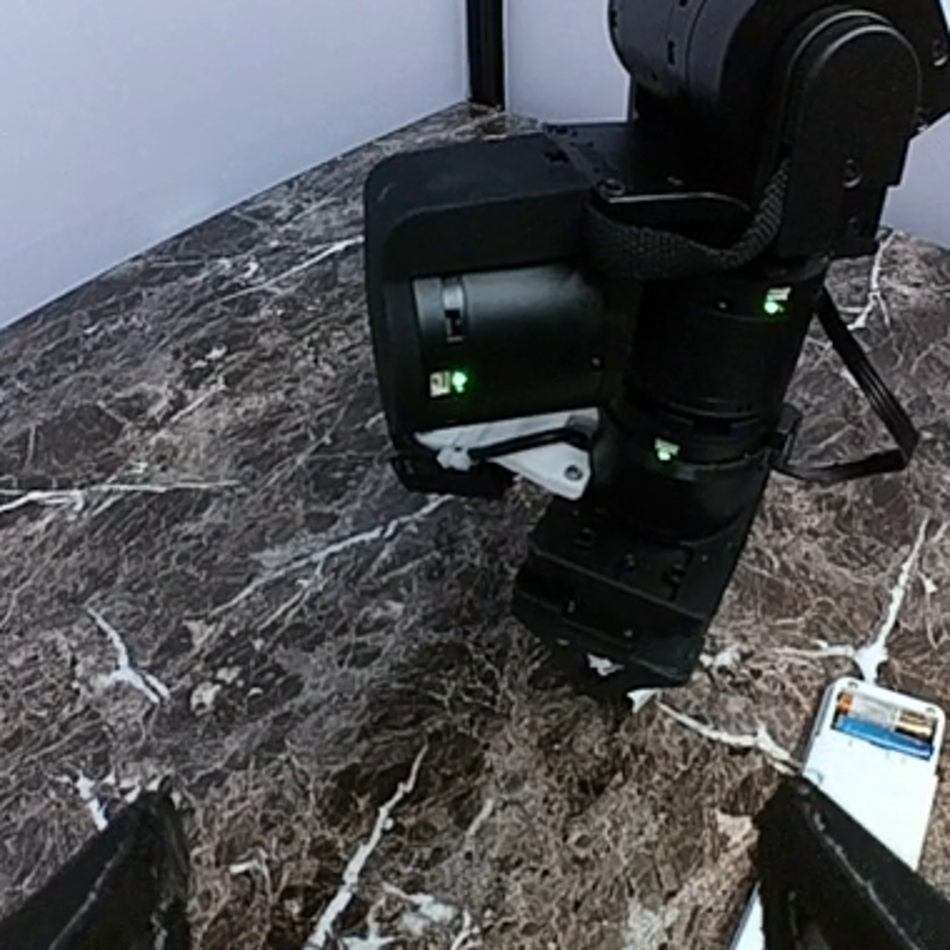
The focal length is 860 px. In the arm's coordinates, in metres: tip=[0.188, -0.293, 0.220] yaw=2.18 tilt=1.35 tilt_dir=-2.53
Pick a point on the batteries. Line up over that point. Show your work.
Batteries: at (886, 721)
Spot straight below the gripper: below the picture
Offset right in the picture ≈ 0.163 m
Offset up in the picture ≈ 0.114 m
Picture right, in the arm's axes = (cos(yaw), sin(yaw)) = (cos(2.18), sin(2.18)) = (-0.572, 0.820)
Picture up, in the arm's axes = (-sin(yaw), cos(yaw)) = (-0.820, -0.572)
Move = offset right · picture right + offset up · picture up = 0.163 · (-0.572, 0.820) + 0.114 · (-0.820, -0.572) = (-0.187, 0.068) m
Goal = tip + move = (0.188, -0.293) + (-0.187, 0.068) = (0.001, -0.225) m
Length of the move = √((-0.187)² + 0.068²) = 0.199 m
Lined up to begin with (within 0.02 m)? 0.199 ≥ 0.02, so no
